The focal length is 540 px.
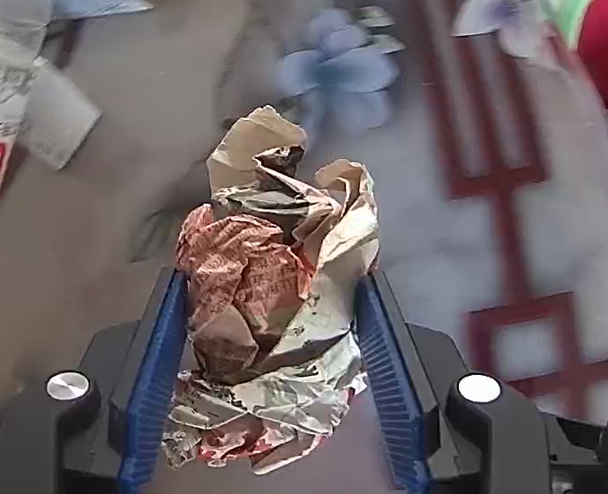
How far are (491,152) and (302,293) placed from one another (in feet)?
0.417

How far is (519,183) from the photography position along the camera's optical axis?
7.85 inches

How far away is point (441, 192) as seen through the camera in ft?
0.680

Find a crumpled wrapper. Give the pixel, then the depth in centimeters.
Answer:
[278,256], 11.3 centimeters

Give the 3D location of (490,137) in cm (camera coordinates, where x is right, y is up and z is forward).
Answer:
(7.5, 4.2, 20.6)

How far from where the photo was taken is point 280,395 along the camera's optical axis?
118 mm

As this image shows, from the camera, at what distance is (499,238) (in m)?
0.197

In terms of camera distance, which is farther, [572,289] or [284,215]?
[572,289]

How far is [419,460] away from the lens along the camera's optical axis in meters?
0.074

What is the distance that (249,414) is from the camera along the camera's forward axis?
12.0cm

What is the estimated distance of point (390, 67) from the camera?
223 millimetres

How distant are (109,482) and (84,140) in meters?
0.231

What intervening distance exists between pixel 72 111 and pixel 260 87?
0.309 ft

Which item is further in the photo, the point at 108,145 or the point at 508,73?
the point at 108,145

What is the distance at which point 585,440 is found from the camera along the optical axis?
0.252 ft

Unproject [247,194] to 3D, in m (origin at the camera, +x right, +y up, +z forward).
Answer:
(-0.013, 0.012, 0.128)

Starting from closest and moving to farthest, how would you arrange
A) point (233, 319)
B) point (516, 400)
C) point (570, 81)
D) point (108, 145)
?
1. point (516, 400)
2. point (233, 319)
3. point (570, 81)
4. point (108, 145)

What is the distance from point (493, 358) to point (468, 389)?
0.119m
